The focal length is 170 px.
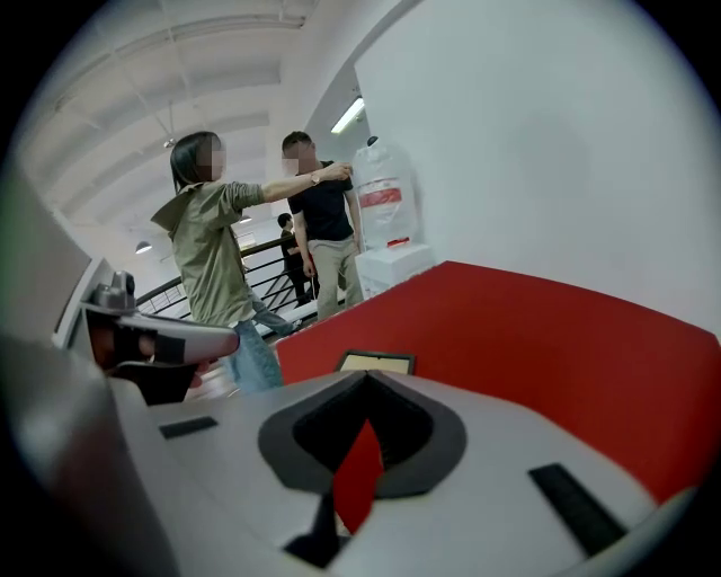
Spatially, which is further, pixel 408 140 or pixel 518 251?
pixel 408 140

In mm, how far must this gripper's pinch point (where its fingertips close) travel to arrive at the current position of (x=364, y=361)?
242

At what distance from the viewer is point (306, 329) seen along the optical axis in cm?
49.2

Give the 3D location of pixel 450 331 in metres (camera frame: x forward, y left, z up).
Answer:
(0.357, -0.197, -0.104)

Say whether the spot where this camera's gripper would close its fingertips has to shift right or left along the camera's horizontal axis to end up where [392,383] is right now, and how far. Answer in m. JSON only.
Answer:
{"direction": "right", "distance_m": 0.023}

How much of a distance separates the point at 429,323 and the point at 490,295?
22.5 cm

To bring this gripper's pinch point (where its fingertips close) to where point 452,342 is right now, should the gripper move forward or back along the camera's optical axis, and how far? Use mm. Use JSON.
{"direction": "forward", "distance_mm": 222}

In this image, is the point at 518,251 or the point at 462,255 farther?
the point at 462,255

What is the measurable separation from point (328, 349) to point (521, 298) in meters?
0.546

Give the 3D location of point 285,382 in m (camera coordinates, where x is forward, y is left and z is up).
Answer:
(0.317, 0.166, -0.205)

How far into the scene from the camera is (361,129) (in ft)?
8.812

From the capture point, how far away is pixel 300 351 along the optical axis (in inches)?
16.02

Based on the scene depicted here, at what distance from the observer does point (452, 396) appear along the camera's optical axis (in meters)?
0.067

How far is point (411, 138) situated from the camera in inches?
25.68

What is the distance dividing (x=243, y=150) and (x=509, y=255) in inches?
202.02

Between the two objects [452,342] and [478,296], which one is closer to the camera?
[452,342]

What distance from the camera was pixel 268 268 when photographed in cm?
251.3

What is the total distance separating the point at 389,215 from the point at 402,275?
0.856 ft

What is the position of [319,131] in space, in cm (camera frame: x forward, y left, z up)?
(282.7, 94.3, 332.3)

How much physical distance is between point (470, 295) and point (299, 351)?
1.675 feet

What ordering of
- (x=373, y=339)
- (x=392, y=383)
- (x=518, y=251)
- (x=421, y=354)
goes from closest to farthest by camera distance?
(x=392, y=383) < (x=421, y=354) < (x=373, y=339) < (x=518, y=251)

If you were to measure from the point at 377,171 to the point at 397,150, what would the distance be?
14.6 centimetres

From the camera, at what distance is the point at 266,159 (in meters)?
3.180

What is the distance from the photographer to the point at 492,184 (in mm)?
467

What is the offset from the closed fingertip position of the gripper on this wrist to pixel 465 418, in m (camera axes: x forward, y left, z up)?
(-0.057, -0.046, 0.002)

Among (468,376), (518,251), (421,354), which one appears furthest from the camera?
(518,251)

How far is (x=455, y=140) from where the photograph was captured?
499 mm
